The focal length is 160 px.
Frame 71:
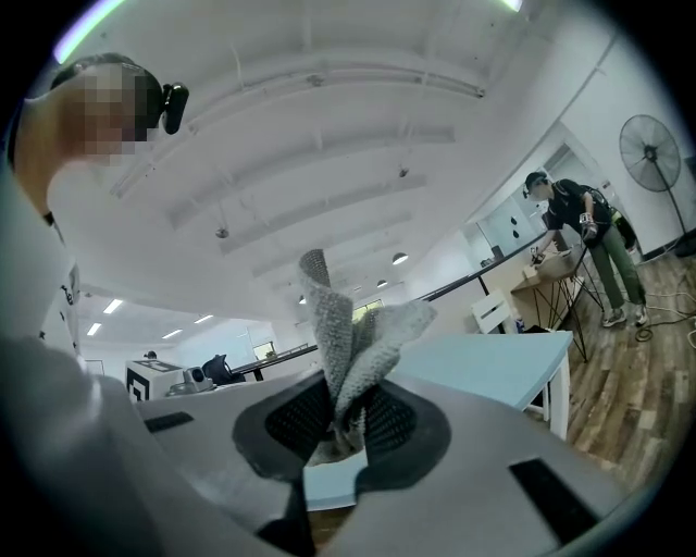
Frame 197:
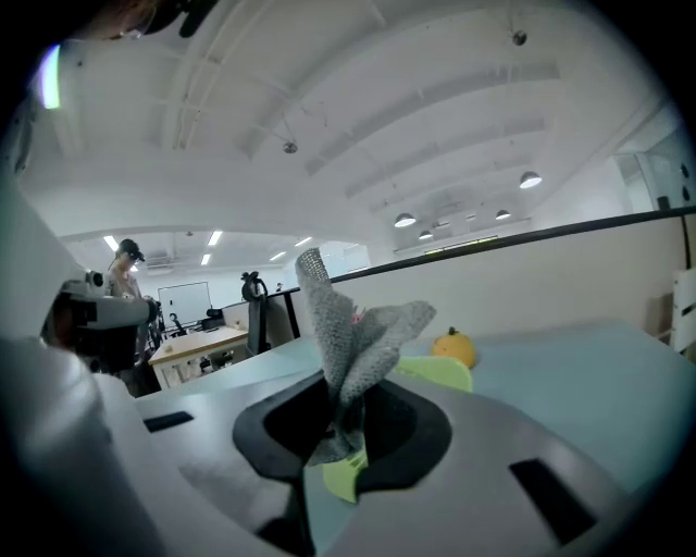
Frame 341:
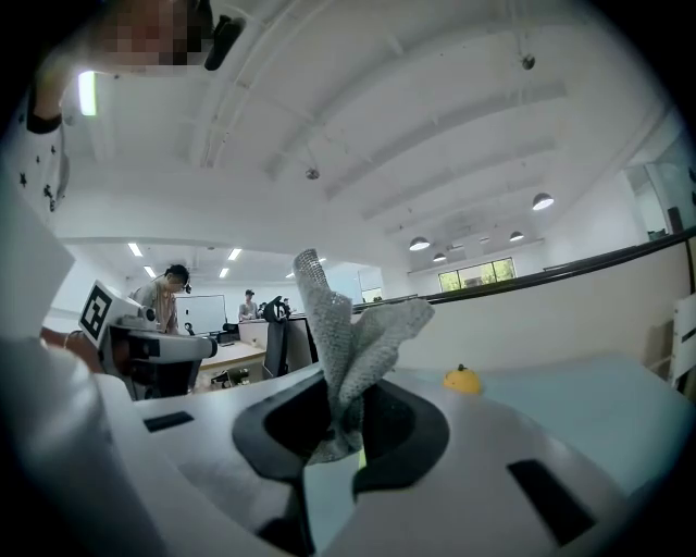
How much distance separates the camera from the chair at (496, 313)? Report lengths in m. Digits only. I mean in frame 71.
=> 0.93
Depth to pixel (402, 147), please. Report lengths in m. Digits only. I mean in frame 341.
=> 2.40
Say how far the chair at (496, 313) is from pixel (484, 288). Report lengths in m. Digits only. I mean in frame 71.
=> 0.23
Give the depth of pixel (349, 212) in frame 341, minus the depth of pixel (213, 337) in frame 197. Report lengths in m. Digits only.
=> 3.08
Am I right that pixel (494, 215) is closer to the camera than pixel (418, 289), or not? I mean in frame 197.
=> No.
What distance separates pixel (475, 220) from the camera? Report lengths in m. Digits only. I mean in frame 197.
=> 4.57
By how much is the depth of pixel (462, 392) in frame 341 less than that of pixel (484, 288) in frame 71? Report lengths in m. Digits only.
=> 0.81
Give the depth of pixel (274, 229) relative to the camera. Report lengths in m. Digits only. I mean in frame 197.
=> 2.86
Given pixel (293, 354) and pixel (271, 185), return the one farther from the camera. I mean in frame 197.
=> pixel (271, 185)
